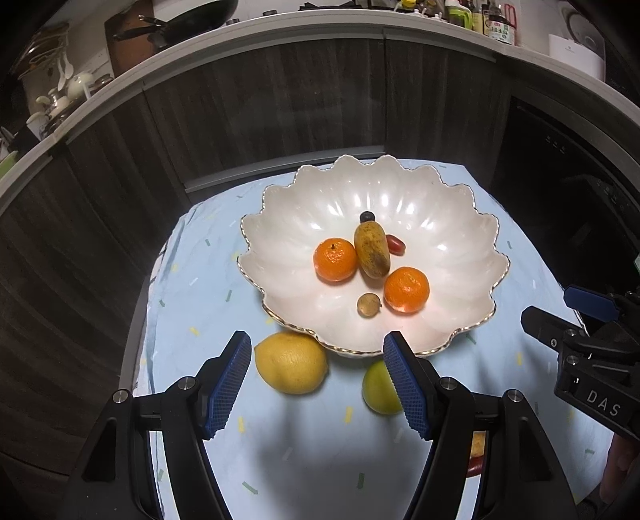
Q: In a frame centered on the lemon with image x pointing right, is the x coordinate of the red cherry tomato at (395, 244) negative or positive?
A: positive
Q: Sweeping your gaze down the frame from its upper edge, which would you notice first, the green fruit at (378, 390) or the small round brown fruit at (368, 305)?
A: the small round brown fruit
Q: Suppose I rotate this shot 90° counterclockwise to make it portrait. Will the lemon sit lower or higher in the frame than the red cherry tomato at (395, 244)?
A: lower
